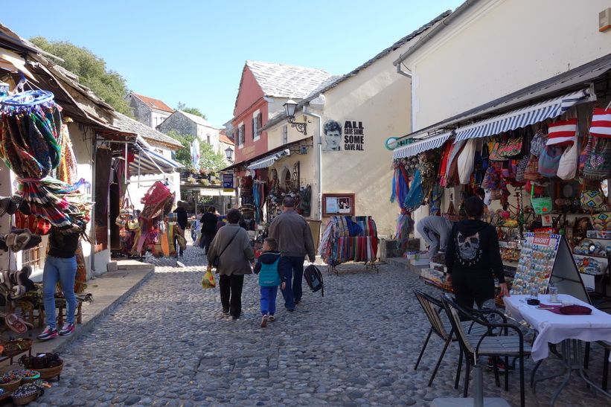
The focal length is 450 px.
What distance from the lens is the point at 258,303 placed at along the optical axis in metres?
7.61

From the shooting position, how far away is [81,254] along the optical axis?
716 cm

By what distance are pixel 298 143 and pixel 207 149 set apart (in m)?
27.3

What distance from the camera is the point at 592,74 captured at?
4602mm

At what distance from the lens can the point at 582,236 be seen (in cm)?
654

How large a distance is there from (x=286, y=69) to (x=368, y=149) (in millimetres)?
9887

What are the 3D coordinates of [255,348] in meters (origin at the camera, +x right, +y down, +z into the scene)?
(-0.58, 1.70, 5.25)

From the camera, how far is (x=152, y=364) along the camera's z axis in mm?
4730

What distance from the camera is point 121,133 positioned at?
29.9 feet

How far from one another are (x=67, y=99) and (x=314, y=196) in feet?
28.8

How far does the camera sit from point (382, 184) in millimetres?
14789

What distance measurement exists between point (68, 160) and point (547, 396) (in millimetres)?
6273

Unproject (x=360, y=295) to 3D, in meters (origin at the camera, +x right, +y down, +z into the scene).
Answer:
(1.01, 1.68, 8.25)

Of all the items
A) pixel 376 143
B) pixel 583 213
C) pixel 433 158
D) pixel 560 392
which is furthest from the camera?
pixel 376 143

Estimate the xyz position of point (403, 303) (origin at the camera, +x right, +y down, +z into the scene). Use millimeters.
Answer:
(1644, 1669, 7508)

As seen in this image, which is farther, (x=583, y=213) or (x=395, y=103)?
(x=395, y=103)

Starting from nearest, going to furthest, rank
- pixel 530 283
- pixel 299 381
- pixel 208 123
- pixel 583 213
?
pixel 299 381 → pixel 530 283 → pixel 583 213 → pixel 208 123

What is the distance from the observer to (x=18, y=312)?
19.3 ft

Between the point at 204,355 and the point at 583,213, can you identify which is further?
the point at 583,213

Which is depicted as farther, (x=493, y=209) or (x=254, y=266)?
(x=493, y=209)

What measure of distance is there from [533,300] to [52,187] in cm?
492

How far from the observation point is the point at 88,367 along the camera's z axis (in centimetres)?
461

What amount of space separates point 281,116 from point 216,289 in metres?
9.42
